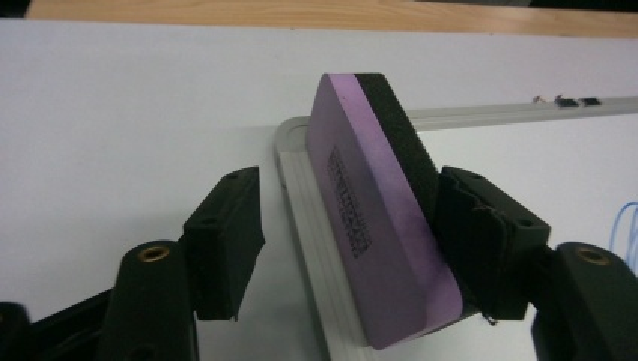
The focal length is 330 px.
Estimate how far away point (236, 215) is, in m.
0.078
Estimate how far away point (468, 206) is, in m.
0.079
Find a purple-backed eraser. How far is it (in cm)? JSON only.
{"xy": [408, 298], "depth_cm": 9.8}
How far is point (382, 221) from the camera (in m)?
0.108
